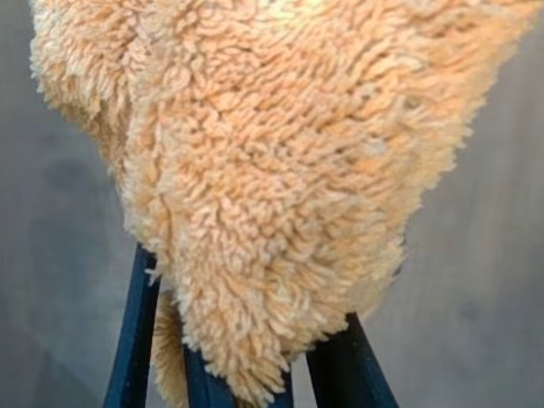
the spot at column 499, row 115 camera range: 444 mm
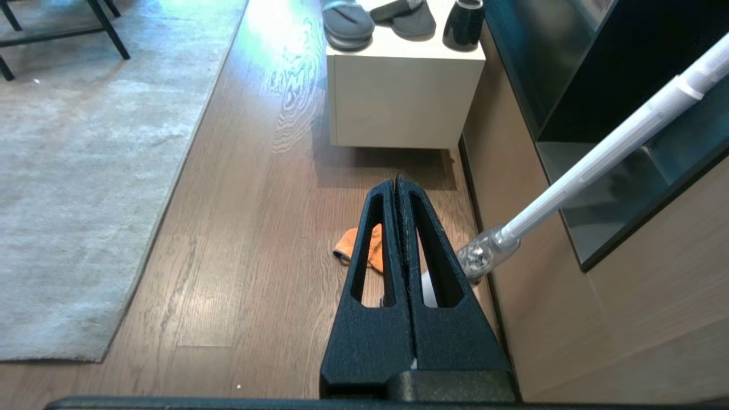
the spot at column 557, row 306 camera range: 662 mm
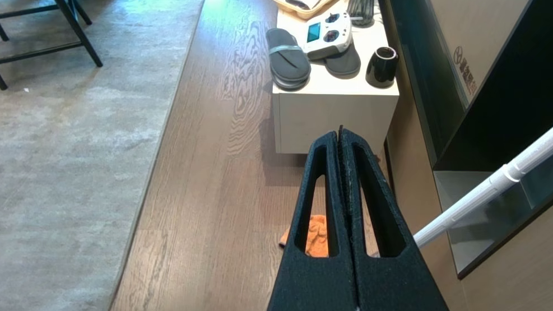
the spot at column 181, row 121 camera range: 1556 mm
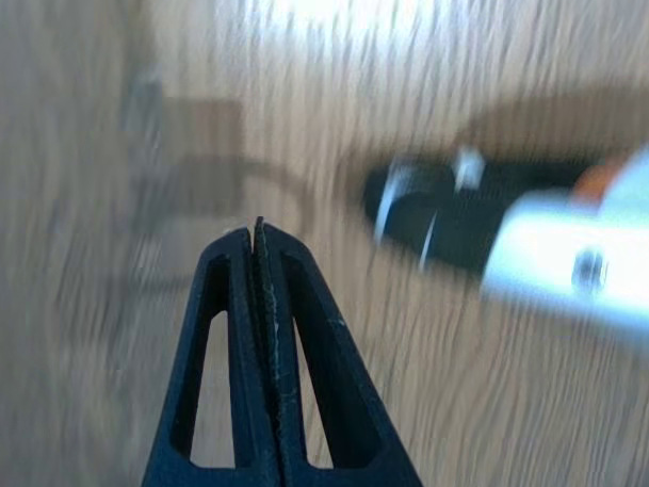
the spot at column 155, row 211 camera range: 336 mm
